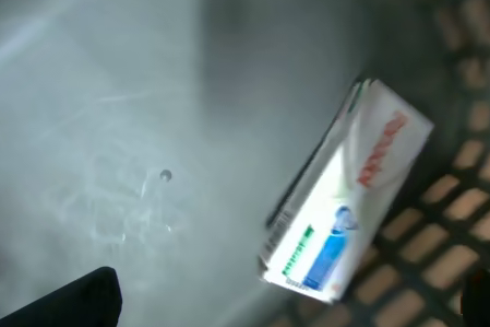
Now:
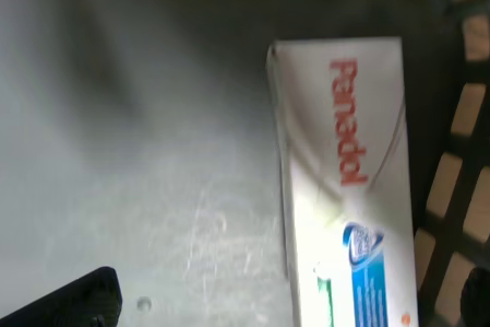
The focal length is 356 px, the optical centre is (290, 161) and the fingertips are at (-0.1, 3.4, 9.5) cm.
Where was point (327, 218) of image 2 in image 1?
[337, 193]
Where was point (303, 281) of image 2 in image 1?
[298, 221]
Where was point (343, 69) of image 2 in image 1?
[399, 118]
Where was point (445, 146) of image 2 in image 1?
[413, 203]
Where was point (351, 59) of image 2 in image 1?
[406, 117]
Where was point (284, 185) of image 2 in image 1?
[316, 159]
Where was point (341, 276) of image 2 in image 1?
[320, 233]
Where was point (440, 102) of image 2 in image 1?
[425, 176]
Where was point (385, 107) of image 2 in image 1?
[404, 155]
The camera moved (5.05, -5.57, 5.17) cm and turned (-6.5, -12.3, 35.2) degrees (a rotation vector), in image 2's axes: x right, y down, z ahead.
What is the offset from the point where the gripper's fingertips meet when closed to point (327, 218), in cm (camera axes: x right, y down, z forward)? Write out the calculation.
In image 1: (337, 193)
Lens distortion: small
Corrected for the turn = (337, 193) rotated by (6.5, 12.3, -35.2) degrees = (412, 97)
Shift in y = 97 - 218 = -121 px
Pixels from centre = 97 - 161 = -64 px
Depth = (focal length * move down - pixels from centre * move ahead) / shift = (356 * (-5.57) - (-64) * 5.17) / (-121) = (-1982.92 - (-330.88)) / (-121) = -1652.04 / (-121) = 13.7 cm
Right of the camera = (x - centre x) * depth / focal length = (327 - 290) * 13.7 / 356 = 1.4 cm
Down from the camera = (y - centre y) * depth / focal length = (218 - 161) * 13.7 / 356 = 2.2 cm
Offset = (right, down, depth) - fingertips = (1.4, 2.2, 13.7) - (-0.1, 3.4, 9.5) = (1.5, -1.2, 4.2) cm
If I closed now, would that point be between the fingertips? no
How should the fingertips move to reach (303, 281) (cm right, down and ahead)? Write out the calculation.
In image 1: (298, 221)
Lens distortion: small
Corrected for the turn = (298, 221) rotated by (6.5, 12.3, -35.2) degrees = (393, 145)
Shift in y = 145 - 281 = -136 px
Pixels from centre = 145 - 161 = -16 px
Depth = (focal length * move down - pixels from centre * move ahead) / shift = (356 * (-5.57) - (-16) * 5.17) / (-136) = (-1982.92 - (-82.72)) / (-136) = -1900.2 / (-136) = 14.0 cm
Right of the camera = (x - centre x) * depth / focal length = (303 - 290) * 14.0 / 356 = 0.5 cm
Down from the camera = (y - centre y) * depth / focal length = (281 - 161) * 14.0 / 356 = 4.7 cm
Offset = (right, down, depth) - fingertips = (0.5, 4.7, 14.0) - (-0.1, 3.4, 9.5) = (0.6, 1.3, 4.5) cm
If I closed now, would that point be between the fingertips? no
